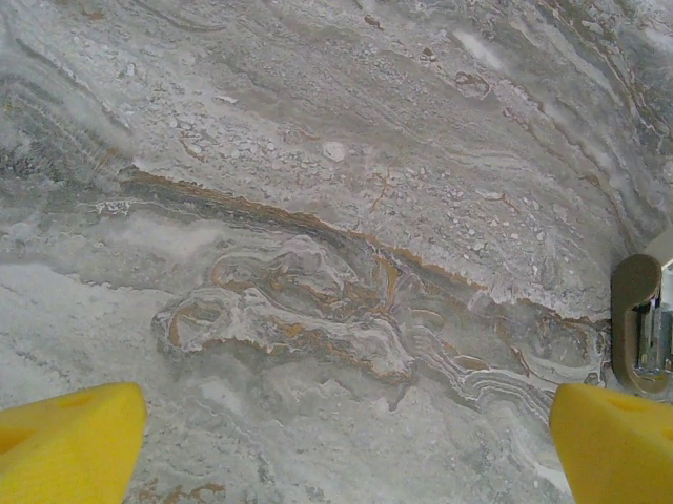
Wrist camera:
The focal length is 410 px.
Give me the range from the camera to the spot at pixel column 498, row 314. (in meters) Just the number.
0.193
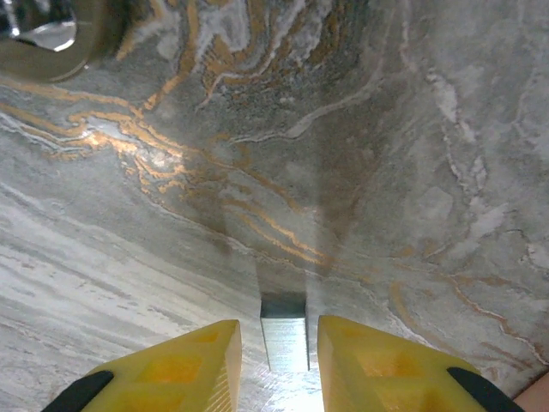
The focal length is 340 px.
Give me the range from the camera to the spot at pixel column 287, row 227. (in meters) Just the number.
0.080
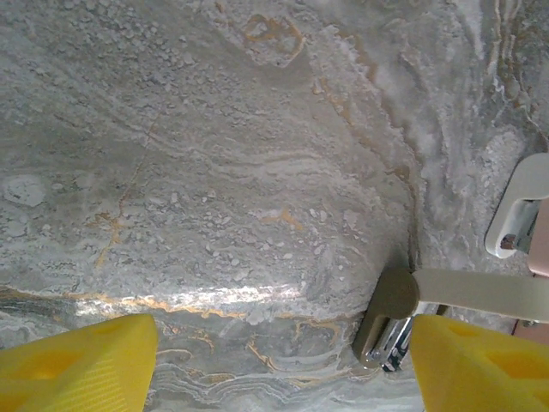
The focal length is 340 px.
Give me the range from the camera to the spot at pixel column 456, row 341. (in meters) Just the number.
0.071
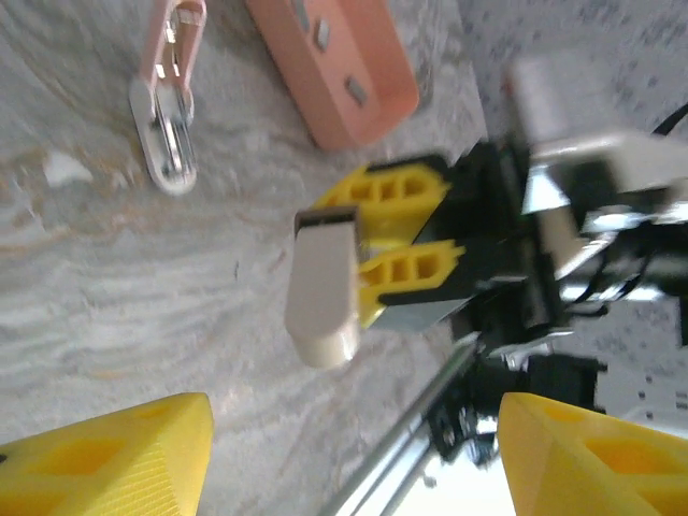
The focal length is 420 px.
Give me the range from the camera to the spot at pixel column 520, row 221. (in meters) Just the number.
0.177
